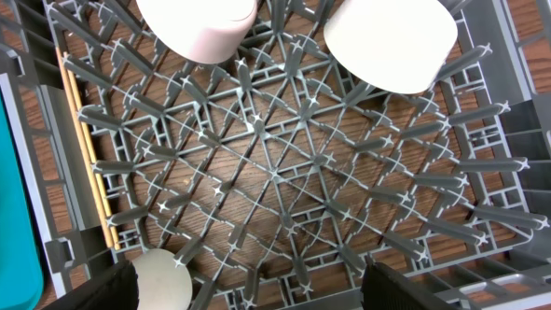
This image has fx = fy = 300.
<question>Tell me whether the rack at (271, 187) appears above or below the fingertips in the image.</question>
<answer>Above.</answer>
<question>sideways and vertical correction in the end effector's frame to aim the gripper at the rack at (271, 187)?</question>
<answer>Right 24 mm and down 99 mm.</answer>
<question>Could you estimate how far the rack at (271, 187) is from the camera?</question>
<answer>357 mm.</answer>
